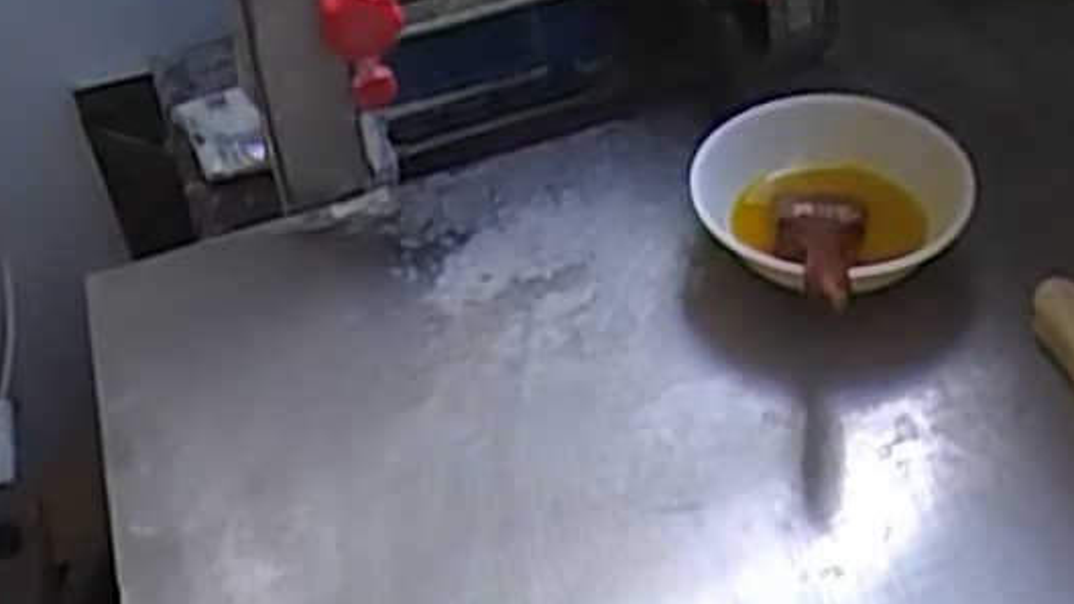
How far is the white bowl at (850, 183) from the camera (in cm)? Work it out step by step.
Endpoints: (689, 194), (977, 194)
Real size ≈ 16.1 cm
Size in pixels = 977 − 689 = 288 px
Focal length ≈ 1420 px
Distance from the camera = focal length × real size ÷ size in pixels = 1420 × 16.1 ÷ 288 = 79.4 cm
